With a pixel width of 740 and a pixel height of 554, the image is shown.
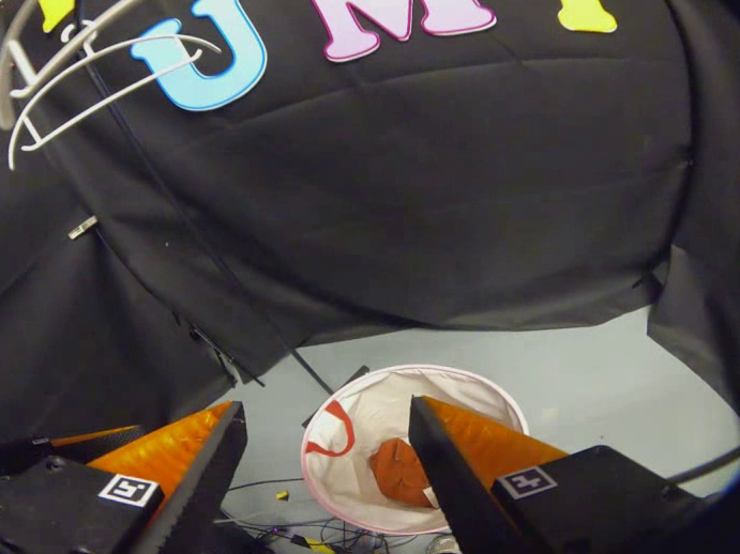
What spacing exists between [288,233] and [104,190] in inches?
22.69

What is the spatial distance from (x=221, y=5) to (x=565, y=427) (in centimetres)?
138.4

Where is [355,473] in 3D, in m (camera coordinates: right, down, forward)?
(-0.013, 0.457, 0.600)

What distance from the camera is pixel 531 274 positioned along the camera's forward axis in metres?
0.936

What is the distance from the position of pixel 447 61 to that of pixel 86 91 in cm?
86.2

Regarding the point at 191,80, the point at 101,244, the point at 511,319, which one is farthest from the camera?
the point at 511,319

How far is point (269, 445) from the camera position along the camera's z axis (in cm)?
99.8

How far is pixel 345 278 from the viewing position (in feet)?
3.360

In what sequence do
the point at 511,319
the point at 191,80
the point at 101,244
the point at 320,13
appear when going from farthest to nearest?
the point at 511,319 > the point at 101,244 > the point at 191,80 > the point at 320,13

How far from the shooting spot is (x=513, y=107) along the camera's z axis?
1.875ft

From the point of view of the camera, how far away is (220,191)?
2.601 ft

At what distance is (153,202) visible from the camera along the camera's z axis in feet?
2.693

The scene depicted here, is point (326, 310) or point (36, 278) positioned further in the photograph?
point (326, 310)

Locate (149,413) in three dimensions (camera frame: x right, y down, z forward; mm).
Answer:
(-855, 653, 1076)

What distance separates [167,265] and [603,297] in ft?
4.712

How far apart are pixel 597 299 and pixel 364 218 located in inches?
32.38

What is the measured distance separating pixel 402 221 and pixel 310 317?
0.651 meters

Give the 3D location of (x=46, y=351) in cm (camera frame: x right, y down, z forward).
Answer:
(-100.0, 30.2, 70.1)

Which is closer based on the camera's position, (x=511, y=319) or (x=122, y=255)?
(x=122, y=255)

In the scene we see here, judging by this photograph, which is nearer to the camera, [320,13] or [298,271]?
[320,13]

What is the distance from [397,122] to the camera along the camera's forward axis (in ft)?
2.074

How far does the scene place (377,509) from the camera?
1.498 feet

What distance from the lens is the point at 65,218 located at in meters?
0.695
